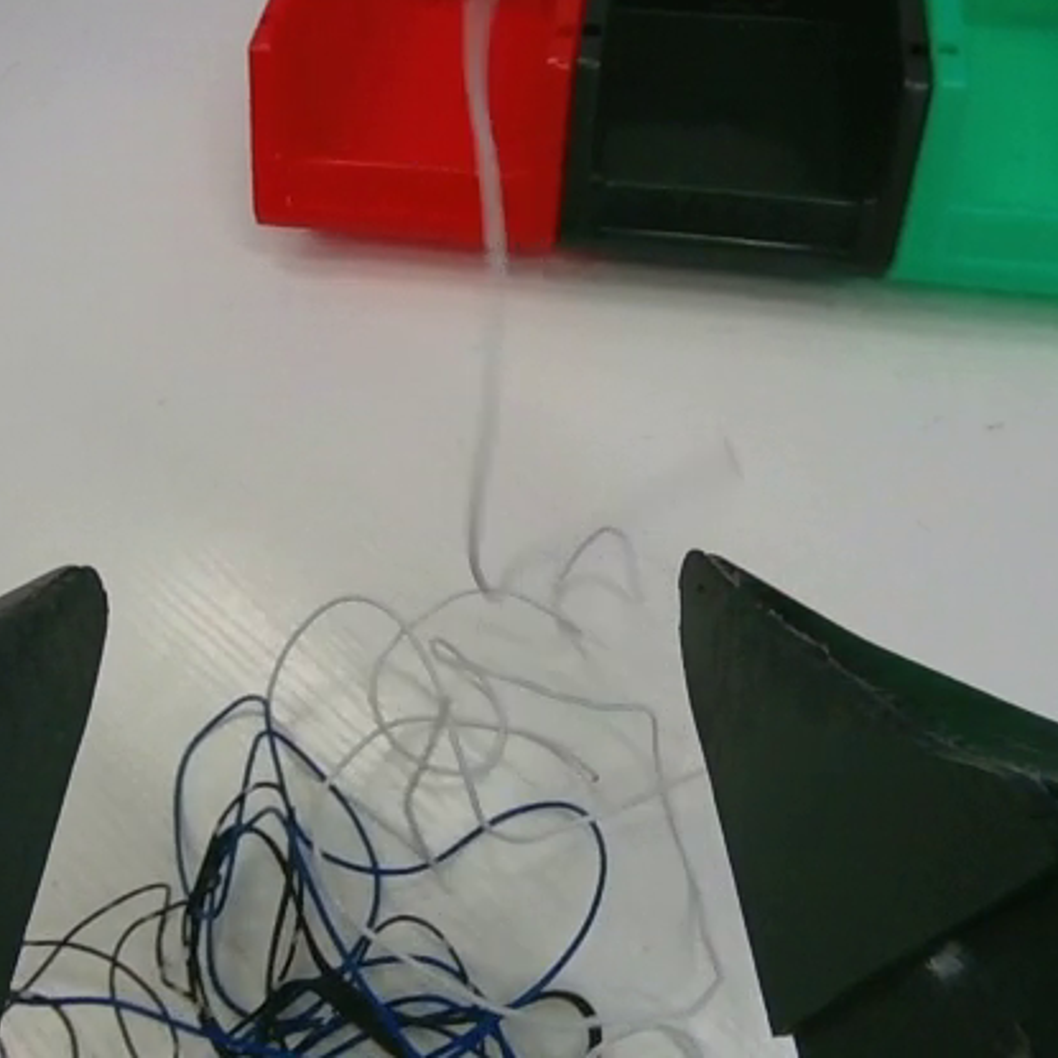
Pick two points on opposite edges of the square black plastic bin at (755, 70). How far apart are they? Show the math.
Real span ~ 11.8 cm
Edges: (582, 40), (928, 67)
Span in pixels = sqrt((928 - 582)**2 + (67 - 40)**2) = 347 px
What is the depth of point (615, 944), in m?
0.286
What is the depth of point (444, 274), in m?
0.413
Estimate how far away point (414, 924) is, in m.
0.293
